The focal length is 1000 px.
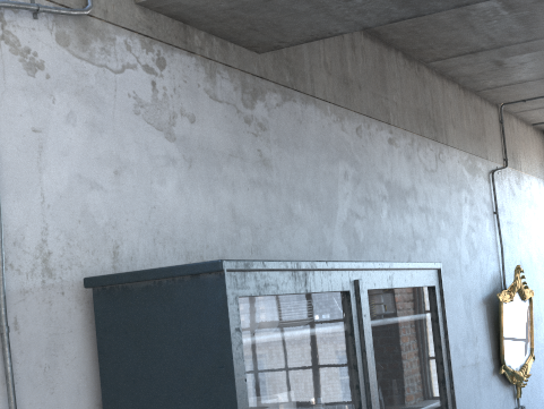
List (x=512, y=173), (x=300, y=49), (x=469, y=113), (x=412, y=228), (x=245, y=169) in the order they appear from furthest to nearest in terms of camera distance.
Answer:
(x=512, y=173)
(x=469, y=113)
(x=412, y=228)
(x=300, y=49)
(x=245, y=169)

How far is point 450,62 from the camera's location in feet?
25.5

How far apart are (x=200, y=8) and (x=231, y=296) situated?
1.51 m

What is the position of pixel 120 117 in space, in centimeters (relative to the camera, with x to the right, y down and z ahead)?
(-59, -34, 396)

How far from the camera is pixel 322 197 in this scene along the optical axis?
5610 mm

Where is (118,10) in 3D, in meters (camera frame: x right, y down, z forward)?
(-0.61, -0.77, 4.06)

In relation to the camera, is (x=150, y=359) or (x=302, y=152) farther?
(x=302, y=152)

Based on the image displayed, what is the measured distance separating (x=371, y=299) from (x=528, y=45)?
12.0 ft

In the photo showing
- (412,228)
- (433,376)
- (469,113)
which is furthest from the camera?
(469,113)

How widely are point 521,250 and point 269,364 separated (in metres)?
6.63

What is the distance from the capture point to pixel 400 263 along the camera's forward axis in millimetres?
4834

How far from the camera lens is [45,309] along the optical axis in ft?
11.2

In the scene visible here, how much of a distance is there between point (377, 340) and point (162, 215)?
1158 mm

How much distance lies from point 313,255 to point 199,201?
1163 mm

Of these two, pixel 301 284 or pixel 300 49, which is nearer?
pixel 301 284

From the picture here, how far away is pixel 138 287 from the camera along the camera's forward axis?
346 centimetres

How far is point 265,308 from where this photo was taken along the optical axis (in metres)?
3.60

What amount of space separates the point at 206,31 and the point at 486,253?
4.62 meters

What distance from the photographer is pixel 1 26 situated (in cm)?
342

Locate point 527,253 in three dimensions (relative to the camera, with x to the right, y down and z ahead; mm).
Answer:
(2550, 486, 9940)

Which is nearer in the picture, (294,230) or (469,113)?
(294,230)

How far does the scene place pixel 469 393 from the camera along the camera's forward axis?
759 centimetres

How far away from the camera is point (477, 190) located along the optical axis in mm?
8570
